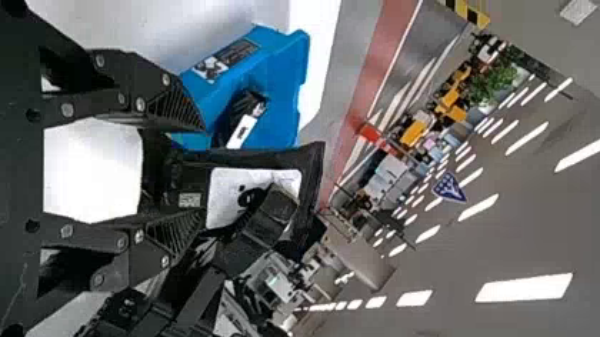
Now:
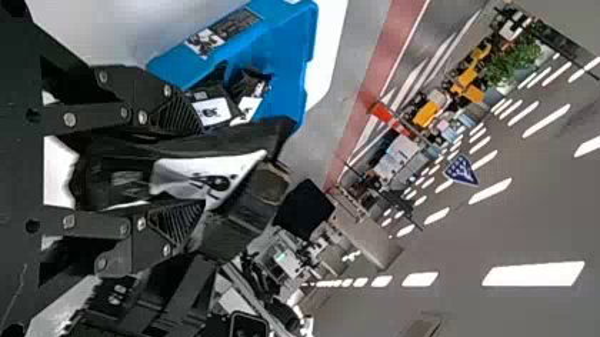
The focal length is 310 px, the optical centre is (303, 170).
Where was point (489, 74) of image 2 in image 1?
[470, 95]
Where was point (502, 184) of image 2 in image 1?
[489, 200]
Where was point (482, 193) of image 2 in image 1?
[470, 210]
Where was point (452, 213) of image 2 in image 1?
[442, 230]
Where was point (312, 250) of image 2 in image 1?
[304, 272]
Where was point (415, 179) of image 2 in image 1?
[404, 198]
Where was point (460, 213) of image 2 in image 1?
[451, 230]
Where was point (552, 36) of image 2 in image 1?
[525, 59]
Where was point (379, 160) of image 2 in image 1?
[368, 180]
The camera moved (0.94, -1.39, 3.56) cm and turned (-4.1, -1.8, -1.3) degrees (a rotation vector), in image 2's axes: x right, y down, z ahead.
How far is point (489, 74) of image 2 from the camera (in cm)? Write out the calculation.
In image 1: (470, 95)
Lens distortion: small
With the camera's turn undone = (470, 95) rotated by (4.1, 1.8, 1.3) degrees = (488, 74)
Disparity in x = 488 − 489 = -1 px, too small to triangulate
Depth ≈ 923.8 cm
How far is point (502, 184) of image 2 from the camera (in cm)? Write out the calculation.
In image 1: (489, 200)
Lens distortion: small
With the camera's turn undone = (489, 200) rotated by (4.1, 1.8, 1.3) degrees = (501, 182)
Disparity in y = 182 − 184 = -2 px, too small to triangulate
Depth ≈ 513.9 cm
